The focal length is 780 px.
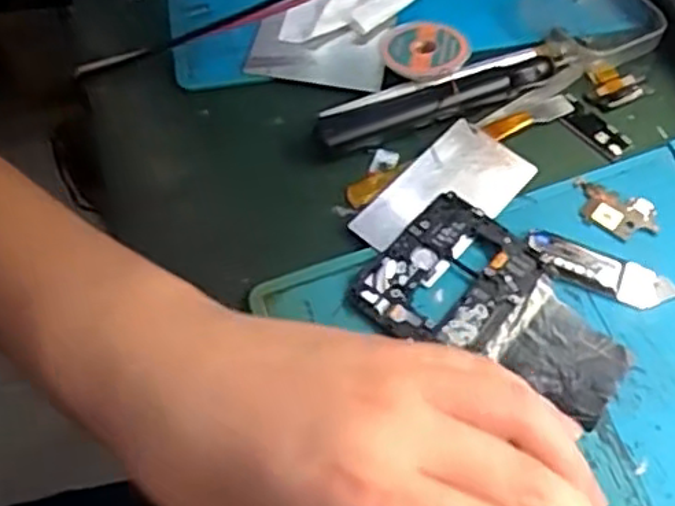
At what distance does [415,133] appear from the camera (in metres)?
0.362

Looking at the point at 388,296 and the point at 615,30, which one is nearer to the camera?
the point at 388,296

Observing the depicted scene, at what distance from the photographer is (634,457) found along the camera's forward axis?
0.287 meters

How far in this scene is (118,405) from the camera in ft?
0.809

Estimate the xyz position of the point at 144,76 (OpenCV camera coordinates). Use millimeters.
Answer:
(-90, -85, 388)

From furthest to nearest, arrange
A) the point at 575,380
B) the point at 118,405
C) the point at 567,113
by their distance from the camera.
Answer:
the point at 567,113
the point at 575,380
the point at 118,405

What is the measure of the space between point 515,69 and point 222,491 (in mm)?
238

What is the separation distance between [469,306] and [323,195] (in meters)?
0.088

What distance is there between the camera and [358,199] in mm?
350

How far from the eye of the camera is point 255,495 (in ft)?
0.760

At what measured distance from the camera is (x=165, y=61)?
0.385m

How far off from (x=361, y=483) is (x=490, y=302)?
0.382ft

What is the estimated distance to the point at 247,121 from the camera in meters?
0.380

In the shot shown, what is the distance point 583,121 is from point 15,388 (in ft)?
3.475

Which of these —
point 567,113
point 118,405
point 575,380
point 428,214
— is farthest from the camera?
point 567,113

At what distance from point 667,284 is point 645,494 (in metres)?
0.087

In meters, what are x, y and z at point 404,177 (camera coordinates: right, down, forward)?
(0.030, -0.034, 0.350)

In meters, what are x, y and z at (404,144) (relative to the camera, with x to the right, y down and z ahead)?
(0.031, -0.051, 0.362)

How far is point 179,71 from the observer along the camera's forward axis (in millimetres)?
385

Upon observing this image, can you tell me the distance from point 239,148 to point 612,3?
0.706 feet

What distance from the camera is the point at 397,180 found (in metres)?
0.351

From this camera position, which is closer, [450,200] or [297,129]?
[450,200]
